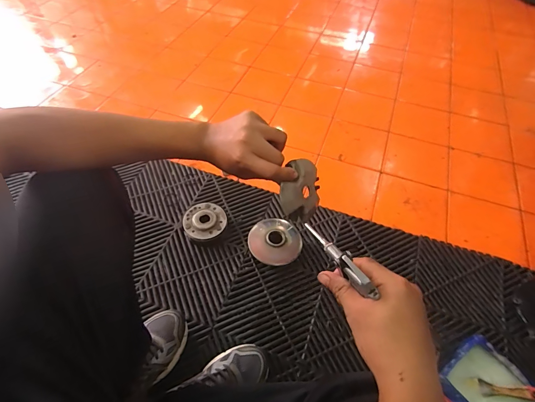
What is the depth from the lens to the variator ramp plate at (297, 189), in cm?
42.6
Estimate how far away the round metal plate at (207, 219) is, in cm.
84.6
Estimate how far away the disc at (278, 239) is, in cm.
81.2
